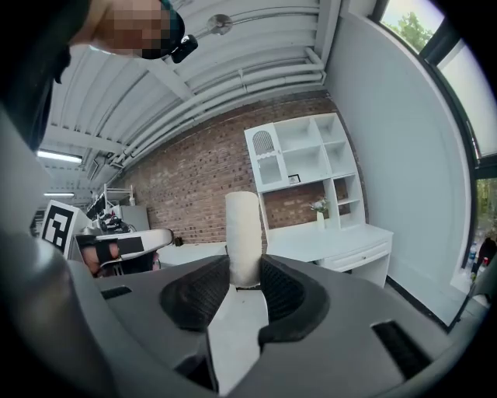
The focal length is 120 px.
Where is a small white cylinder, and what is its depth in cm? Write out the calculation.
Position in the image: (243, 233)
Edge pixels: (226, 239), (261, 238)
Apparent size = √((261 − 226)² + (239 − 238)²) = 35 px
Real size ≈ 3.3 cm
Depth = focal length × real size ÷ apparent size = 120 × 3.3 ÷ 35 = 11.3 cm
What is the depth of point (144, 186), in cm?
189.8
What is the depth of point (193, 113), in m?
1.341
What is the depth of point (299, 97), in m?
1.272
